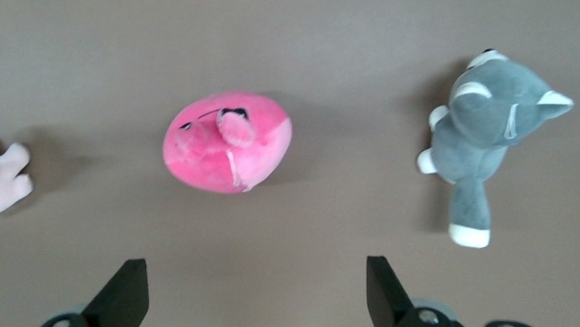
* **the plush at column 500, row 102 along-axis offset from the gripper tips:** 0.297 metres
* **gripper advance to level with the pink toy at column 227, row 141:** 0.296 metres
* **the plush at column 500, row 102 in-plane end effector correction:** 0.284 metres right, 0.058 metres up
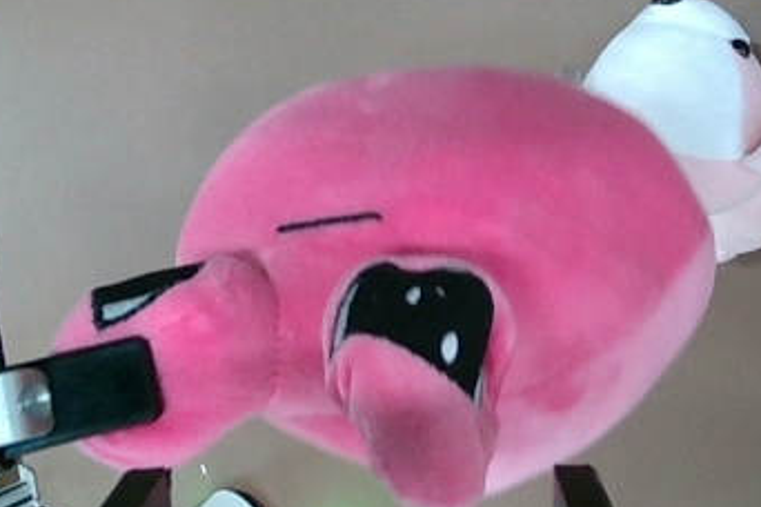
* **the plush at column 443, row 270 along-axis offset from the gripper tips:** 0.021 metres
* **the plush at column 443, row 270 in-plane end effector correction:** 0.017 metres right, 0.040 metres up
